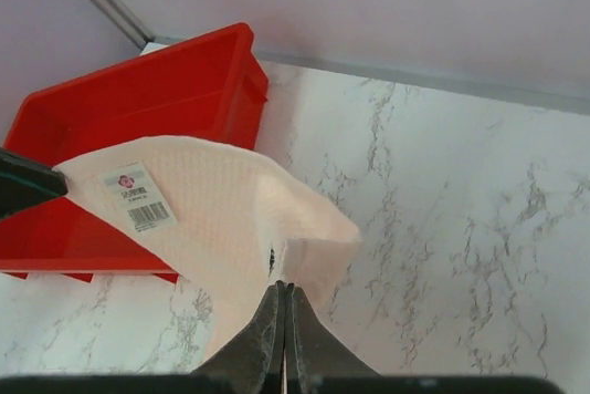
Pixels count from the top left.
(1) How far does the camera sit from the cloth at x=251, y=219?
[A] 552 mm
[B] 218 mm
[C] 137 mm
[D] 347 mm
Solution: [B]
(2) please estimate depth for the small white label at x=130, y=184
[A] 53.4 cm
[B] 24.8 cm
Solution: [B]
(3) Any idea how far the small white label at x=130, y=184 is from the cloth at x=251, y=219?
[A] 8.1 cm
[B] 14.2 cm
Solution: [A]
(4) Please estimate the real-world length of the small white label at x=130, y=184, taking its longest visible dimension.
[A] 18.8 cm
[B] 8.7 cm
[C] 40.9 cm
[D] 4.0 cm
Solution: [D]
